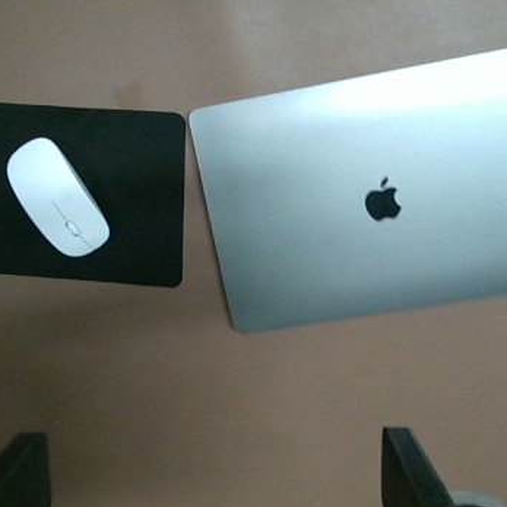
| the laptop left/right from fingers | right: 128 mm |
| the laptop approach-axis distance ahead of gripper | 333 mm |
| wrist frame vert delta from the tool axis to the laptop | up: 65 mm |
